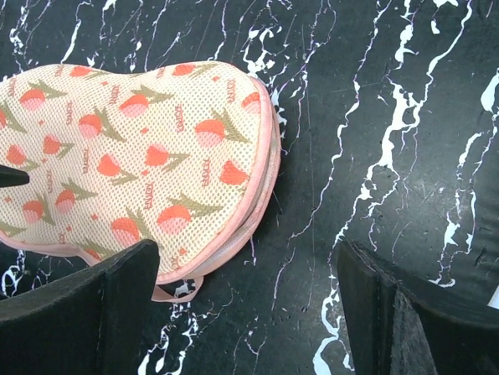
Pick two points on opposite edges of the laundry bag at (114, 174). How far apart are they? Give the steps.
Physical size ≈ 16.9 cm
Endpoints: (83, 259), (153, 70)
Size in pixels = √((153 − 83)² + (259 − 70)²) = 202 px
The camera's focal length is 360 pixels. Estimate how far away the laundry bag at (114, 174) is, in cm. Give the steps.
Depth = focal length × physical size / size in pixels = 360 × 16.9 / 202 = 30.1 cm
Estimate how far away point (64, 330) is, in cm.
7.6
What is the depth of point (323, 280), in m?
0.280
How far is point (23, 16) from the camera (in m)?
0.422
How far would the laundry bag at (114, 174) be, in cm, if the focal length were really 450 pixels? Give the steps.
Depth = focal length × physical size / size in pixels = 450 × 16.9 / 202 = 37.6 cm
